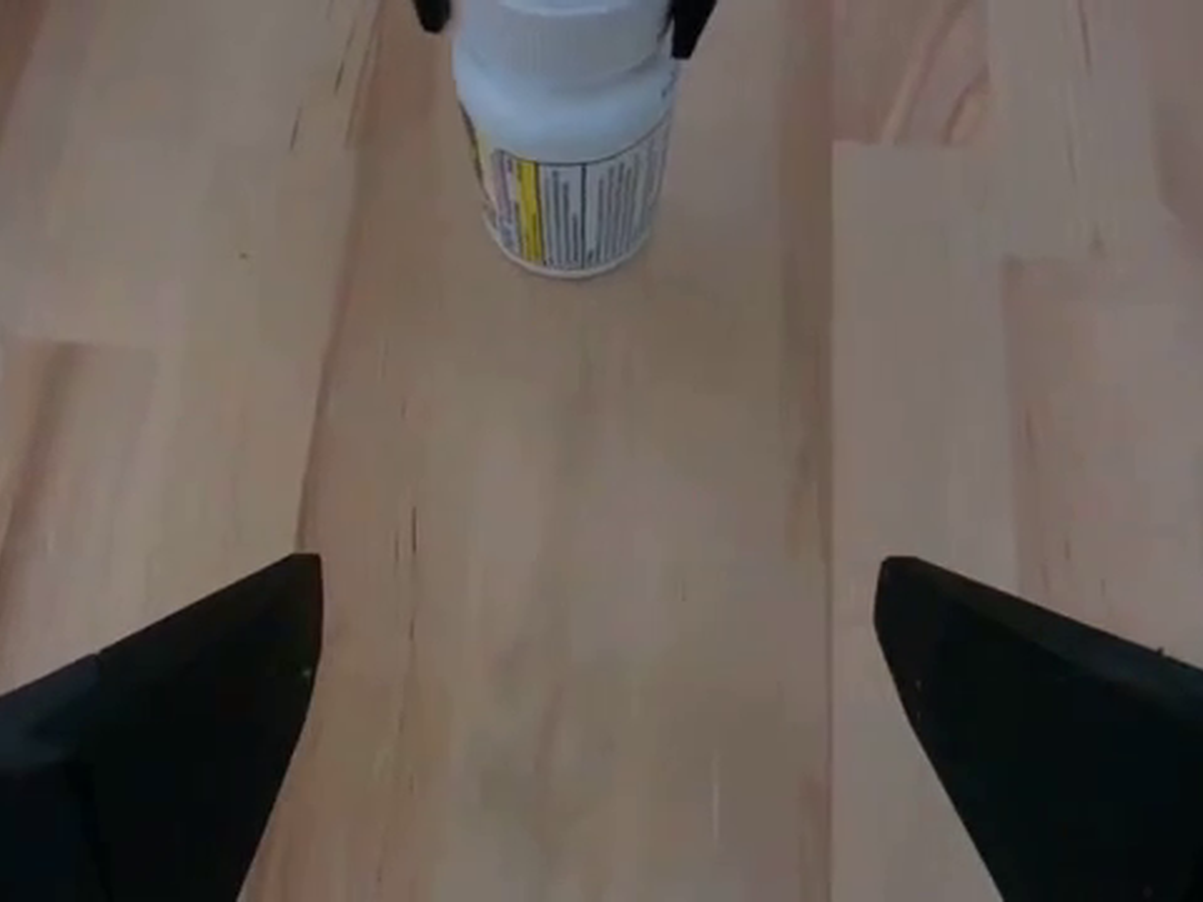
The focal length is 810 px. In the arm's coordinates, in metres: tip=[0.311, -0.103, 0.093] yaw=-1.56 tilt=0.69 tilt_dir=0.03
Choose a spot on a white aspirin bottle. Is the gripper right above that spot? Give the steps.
White aspirin bottle: at (567, 71)
Going straight down, the gripper lands at: (592, 664)
Offset right in the image: about -0.005 m
Offset up in the image: about 0.101 m
Image right, in the arm's axes = (cos(yaw), sin(yaw)) = (cos(-1.56), sin(-1.56)) = (0.011, -1.000)
Image up, in the arm's axes = (-sin(yaw), cos(yaw)) = (1.000, 0.011)
Move = offset right * image right + offset up * image up = -0.005 * (0.011, -1.000) + 0.101 * (1.000, 0.011) = (0.101, 0.006) m
Goal = tip + move = (0.311, -0.103) + (0.101, 0.006) = (0.412, -0.097) m
Length of the move = sqrt(0.101^2 + 0.006^2) = 0.101 m
Lined up (within 0.02 m)? 0.101 >= 0.02, so no
